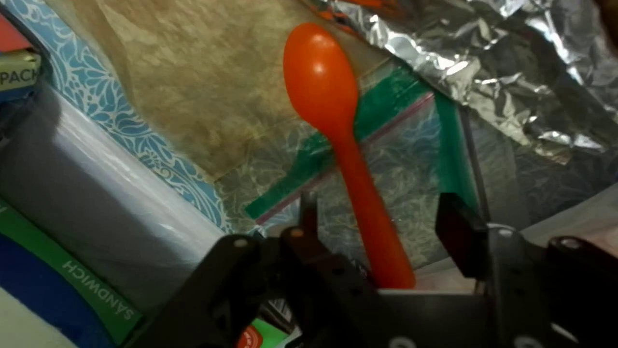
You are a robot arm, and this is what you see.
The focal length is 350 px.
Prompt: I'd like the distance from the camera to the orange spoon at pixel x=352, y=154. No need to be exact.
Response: The camera is 7in from the orange spoon at pixel x=352, y=154.

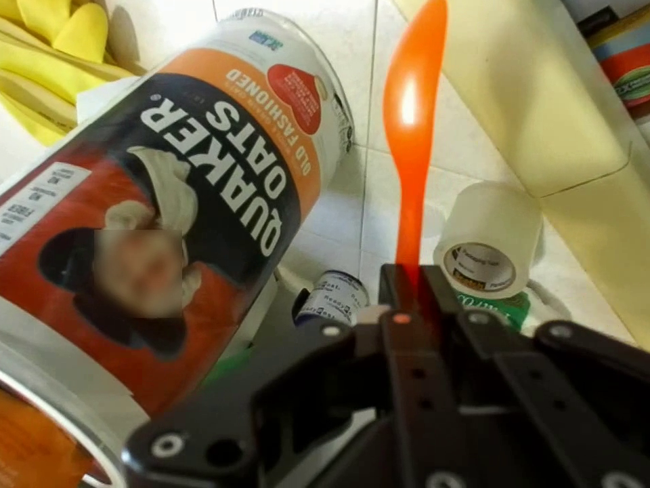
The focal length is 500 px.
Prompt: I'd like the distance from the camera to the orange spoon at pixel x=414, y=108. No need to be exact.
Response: The camera is 6in from the orange spoon at pixel x=414, y=108.

